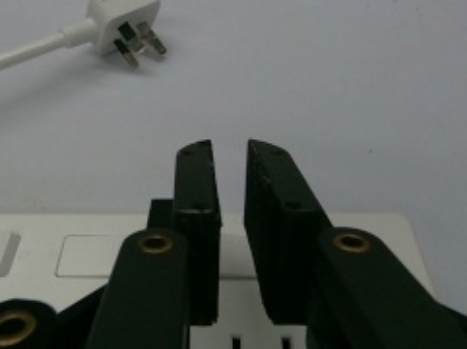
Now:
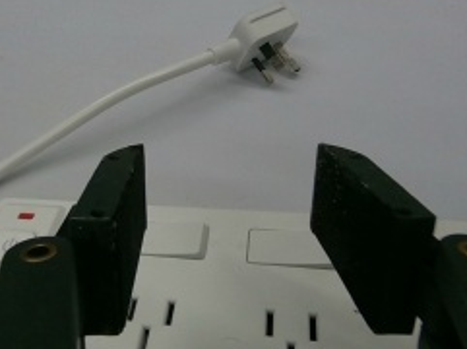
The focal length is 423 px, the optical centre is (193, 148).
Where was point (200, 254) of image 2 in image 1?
[1, 270]
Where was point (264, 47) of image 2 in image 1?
[123, 28]
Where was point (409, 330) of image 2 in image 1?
on the gripper
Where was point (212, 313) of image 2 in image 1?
hidden
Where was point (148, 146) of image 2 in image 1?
out of view
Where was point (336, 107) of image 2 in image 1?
[199, 92]
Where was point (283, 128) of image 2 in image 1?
[142, 117]
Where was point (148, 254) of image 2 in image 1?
out of view
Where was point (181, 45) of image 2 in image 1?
[45, 27]
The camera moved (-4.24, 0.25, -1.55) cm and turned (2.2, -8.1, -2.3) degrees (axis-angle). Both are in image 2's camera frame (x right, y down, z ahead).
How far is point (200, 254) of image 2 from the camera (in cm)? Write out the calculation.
Match in image 1: (1, 270)
Lens distortion: small
Corrected for the turn = (1, 270) rotated by (-2.2, 8.1, 2.3) degrees = (63, 275)
Disparity in x = 63 − 200 = -137 px
Pixels from centre = 63 − 193 = -130 px
Depth = (focal length × move right − pixels from centre × move ahead) / disparity = (423 × (-4.24) − (-130) × (-1.55)) / (-137) = (-1793.52 − 201.5) / (-137) = -1995.02 / (-137) = 14.6 cm
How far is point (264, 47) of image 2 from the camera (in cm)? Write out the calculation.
Match in image 1: (123, 28)
Lens distortion: small
Corrected for the turn = (123, 28) rotated by (-2.2, 8.1, 2.3) degrees = (188, 45)
Disparity in x = 188 − 264 = -76 px
Pixels from centre = 188 − 193 = -5 px
Depth = (focal length × move right − pixels from centre × move ahead) / disparity = (423 × (-4.24) − (-5) × (-1.55)) / (-76) = (-1793.52 − 7.75) / (-76) = -1801.27 / (-76) = 23.7 cm
